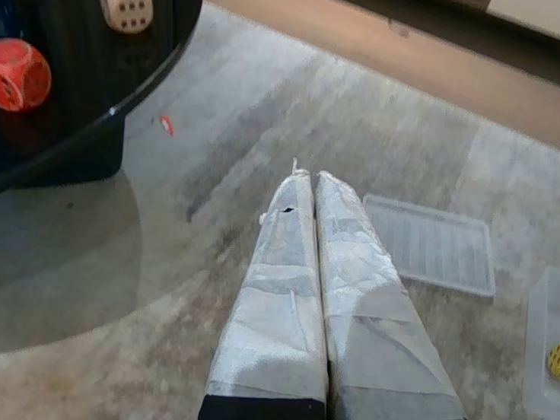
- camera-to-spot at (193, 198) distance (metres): 1.00
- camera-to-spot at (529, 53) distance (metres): 1.57
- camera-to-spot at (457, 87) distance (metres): 1.39
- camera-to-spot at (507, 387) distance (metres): 0.83
